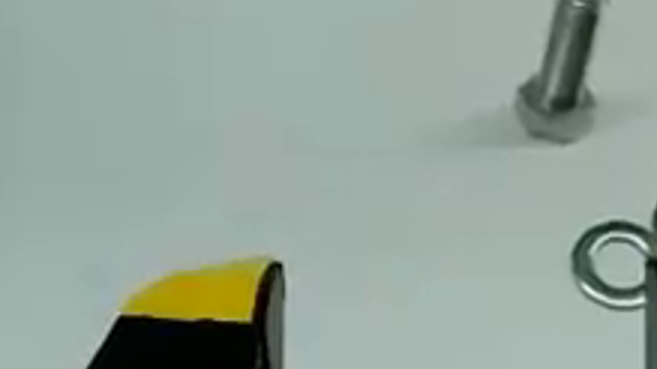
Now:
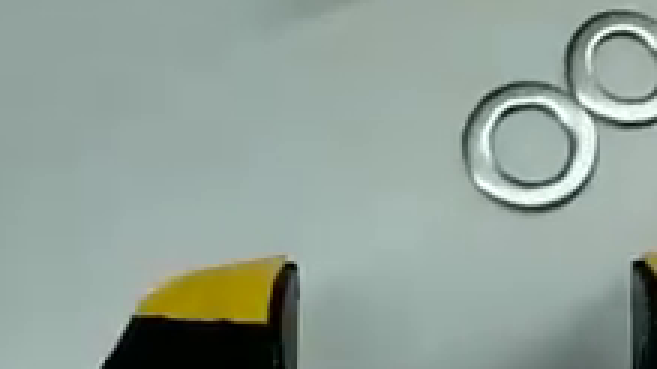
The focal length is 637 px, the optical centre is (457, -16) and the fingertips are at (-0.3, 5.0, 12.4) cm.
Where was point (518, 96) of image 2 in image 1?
[616, 231]
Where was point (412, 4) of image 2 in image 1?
[547, 161]
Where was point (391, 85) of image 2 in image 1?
[525, 210]
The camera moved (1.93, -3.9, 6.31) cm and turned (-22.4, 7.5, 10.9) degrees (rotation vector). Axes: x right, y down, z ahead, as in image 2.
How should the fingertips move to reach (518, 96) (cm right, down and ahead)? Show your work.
Same point in image 1: (616, 231)
Lens distortion: too large to triangulate
Depth ≈ 17.5 cm
Right of the camera = (x - centre x) × depth / focal length = (518 - 457) × 17.5 / 637 = 1.7 cm
Down from the camera = (y - centre y) × depth / focal length = (96 - (-16)) × 17.5 / 637 = 3.1 cm
Offset = (right, down, depth) - fingertips = (1.7, 3.1, 17.5) - (-0.3, 5.0, 12.4) = (2.0, -1.9, 5.1) cm
Between the fingers? no
